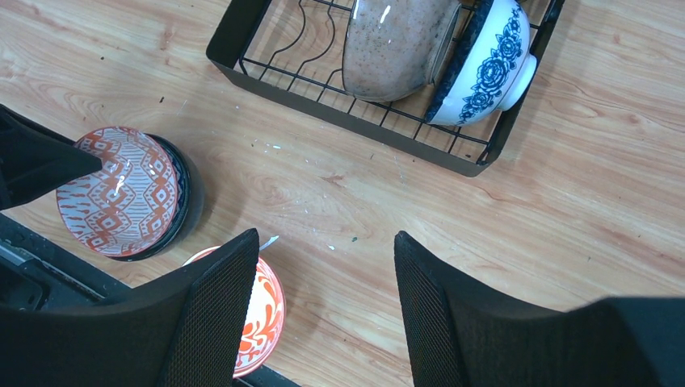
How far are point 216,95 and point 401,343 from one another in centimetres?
33.8

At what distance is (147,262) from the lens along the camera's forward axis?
0.39 meters

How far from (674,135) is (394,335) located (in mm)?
322

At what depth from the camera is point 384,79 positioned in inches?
10.71

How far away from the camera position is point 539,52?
286mm

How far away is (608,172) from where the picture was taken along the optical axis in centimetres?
32.5

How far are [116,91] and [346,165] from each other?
309 mm

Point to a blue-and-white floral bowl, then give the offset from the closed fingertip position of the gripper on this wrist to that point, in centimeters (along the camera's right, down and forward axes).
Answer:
[488, 60], offset (11.1, -11.2, 9.5)

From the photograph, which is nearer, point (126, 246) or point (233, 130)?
point (126, 246)

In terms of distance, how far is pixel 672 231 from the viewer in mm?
309

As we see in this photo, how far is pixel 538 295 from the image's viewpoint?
12.57 inches

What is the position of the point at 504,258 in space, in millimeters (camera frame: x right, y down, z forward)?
(157, 64, 329)

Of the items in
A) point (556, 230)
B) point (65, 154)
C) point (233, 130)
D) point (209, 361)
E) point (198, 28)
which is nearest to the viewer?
point (209, 361)

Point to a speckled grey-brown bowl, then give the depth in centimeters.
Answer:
[392, 44], 25.1 centimeters

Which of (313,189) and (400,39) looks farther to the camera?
(313,189)

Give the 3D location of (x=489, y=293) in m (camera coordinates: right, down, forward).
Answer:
(0.036, 0.025, 0.083)

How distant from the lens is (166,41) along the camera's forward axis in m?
0.43

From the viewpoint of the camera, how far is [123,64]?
1.429 feet

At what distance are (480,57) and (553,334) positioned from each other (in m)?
0.24
